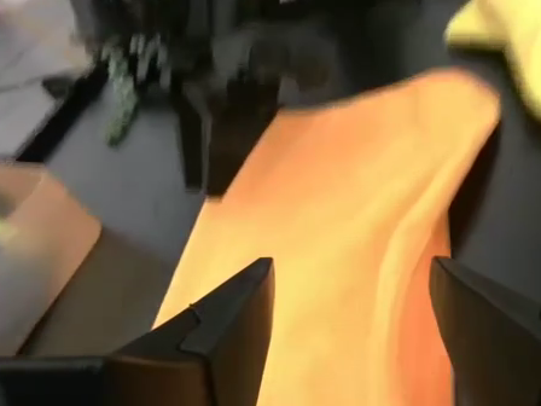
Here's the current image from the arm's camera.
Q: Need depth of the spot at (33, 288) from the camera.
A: 315 mm.
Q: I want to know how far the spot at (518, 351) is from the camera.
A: 62 mm.
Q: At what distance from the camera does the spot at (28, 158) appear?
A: 530 mm.
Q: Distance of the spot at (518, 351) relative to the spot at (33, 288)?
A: 338 mm.
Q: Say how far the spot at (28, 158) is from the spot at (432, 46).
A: 495 mm.
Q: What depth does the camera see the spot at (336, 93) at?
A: 323 mm.
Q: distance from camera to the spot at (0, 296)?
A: 298 mm.
